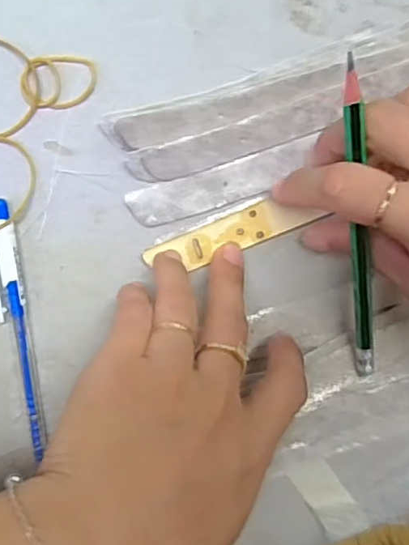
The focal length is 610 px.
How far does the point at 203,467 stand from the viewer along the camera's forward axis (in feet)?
0.66

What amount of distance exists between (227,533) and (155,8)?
0.704ft

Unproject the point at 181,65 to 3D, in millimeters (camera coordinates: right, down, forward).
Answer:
(-11, -93, 275)

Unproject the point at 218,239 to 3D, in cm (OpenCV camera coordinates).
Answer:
(0.5, -1.6, 29.1)

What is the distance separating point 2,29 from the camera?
0.843ft

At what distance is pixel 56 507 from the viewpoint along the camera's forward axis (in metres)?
0.17

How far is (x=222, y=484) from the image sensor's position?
0.21m

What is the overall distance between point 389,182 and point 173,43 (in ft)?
0.37

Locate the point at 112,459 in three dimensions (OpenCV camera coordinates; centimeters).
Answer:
(-2.9, 5.7, 18.8)

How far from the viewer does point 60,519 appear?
170 mm

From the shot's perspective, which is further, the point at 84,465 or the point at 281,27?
the point at 281,27

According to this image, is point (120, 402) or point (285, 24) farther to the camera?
point (285, 24)

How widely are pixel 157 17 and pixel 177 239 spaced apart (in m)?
0.10

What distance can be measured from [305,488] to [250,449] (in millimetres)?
121

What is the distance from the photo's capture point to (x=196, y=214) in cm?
28.9

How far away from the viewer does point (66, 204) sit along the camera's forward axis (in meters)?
0.28

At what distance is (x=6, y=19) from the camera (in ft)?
0.84

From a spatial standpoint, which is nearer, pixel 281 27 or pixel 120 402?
pixel 120 402

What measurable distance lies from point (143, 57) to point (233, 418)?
0.527 ft

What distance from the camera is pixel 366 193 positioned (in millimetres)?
238

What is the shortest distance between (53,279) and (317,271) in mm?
127
